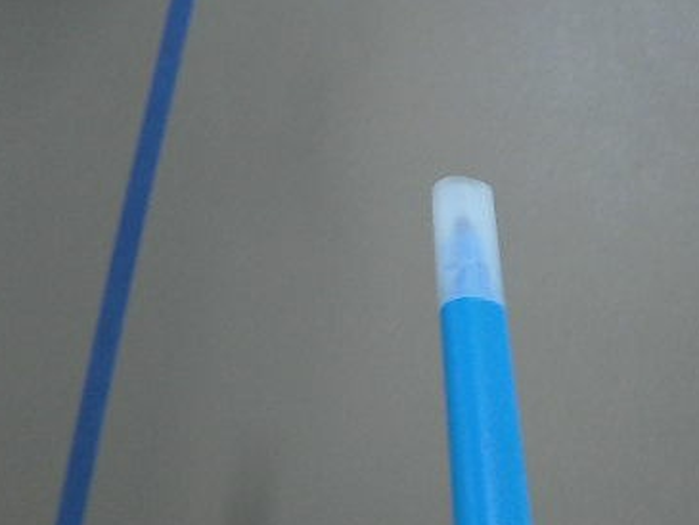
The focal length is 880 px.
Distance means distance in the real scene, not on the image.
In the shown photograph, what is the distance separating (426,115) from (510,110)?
0.122 ft

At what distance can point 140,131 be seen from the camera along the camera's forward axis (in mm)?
376

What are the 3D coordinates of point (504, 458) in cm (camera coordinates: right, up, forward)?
(3.0, -3.8, 16.7)

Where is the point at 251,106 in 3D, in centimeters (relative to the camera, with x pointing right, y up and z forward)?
(-4.1, 6.6, 38.0)

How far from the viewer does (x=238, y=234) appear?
36.5 cm

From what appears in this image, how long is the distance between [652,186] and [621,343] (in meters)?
0.072

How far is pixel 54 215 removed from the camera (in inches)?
14.43

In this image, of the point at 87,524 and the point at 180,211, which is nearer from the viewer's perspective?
the point at 87,524

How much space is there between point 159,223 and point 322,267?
6.8cm

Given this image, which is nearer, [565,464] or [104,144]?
[565,464]

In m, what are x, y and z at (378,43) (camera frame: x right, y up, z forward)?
(0.013, 0.096, 0.388)

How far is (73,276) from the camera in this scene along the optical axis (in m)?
0.360

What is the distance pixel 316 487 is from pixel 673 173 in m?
0.202

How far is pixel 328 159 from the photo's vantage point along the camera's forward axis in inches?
14.74

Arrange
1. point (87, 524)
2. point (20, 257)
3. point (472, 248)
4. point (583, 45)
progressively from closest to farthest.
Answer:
point (472, 248) < point (87, 524) < point (20, 257) < point (583, 45)

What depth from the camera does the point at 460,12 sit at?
393 millimetres

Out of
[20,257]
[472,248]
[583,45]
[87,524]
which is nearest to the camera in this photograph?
[472,248]

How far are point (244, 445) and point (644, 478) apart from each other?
158mm

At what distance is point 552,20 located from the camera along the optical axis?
393 mm

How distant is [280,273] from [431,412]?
0.083 metres

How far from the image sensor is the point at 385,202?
370mm

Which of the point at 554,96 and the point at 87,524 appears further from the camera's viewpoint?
the point at 554,96

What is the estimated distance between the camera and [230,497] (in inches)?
13.36
